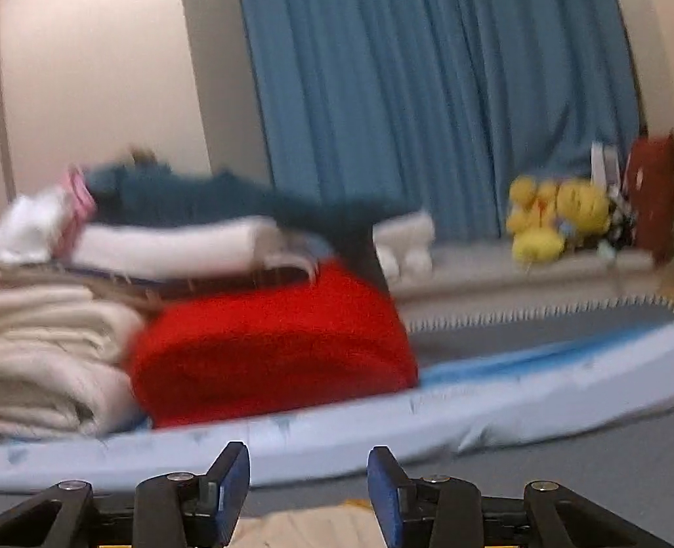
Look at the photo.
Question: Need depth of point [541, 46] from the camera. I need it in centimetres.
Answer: I'd estimate 186.9 centimetres.

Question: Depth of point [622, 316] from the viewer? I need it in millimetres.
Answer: Somewhere near 1170 millimetres.

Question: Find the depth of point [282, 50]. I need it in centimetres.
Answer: Depth: 203.1 centimetres.

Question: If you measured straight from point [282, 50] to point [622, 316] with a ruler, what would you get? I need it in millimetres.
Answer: Estimated: 1718 millimetres.

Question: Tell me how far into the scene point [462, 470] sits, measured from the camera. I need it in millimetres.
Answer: It's roughly 676 millimetres from the lens.

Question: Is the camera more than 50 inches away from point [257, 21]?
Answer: Yes

